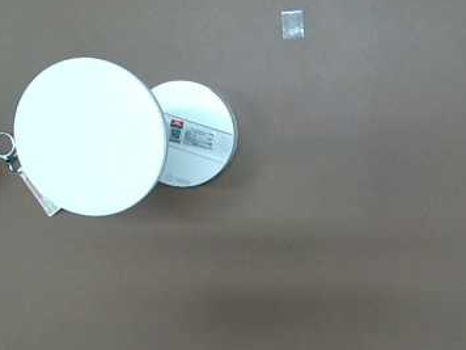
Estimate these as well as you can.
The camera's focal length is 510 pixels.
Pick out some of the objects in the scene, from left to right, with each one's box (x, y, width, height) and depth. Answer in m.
white round disc: [14, 58, 154, 157]; 0.377 m
white round disc: [153, 81, 84, 106]; 0.563 m
clear plastic square: [281, 10, 24, 29]; 0.567 m

